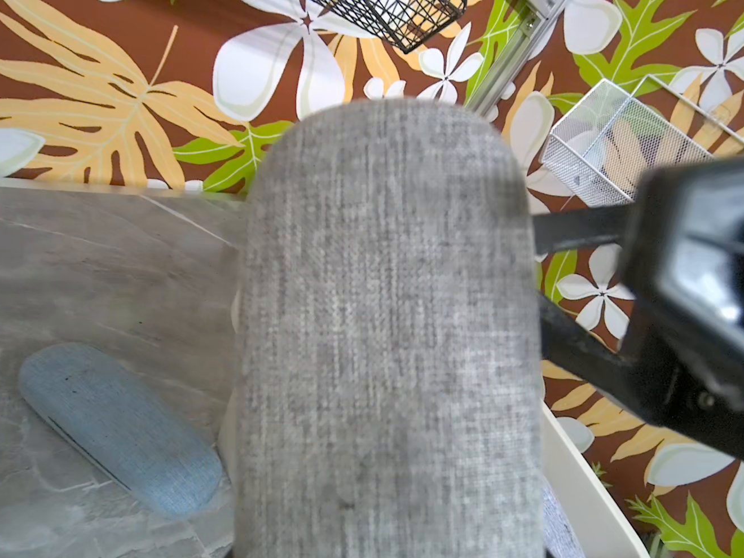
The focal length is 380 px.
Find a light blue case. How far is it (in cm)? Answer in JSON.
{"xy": [94, 403], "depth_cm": 27.8}
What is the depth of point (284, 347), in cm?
6.6
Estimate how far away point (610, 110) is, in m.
0.57
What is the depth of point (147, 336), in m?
0.36
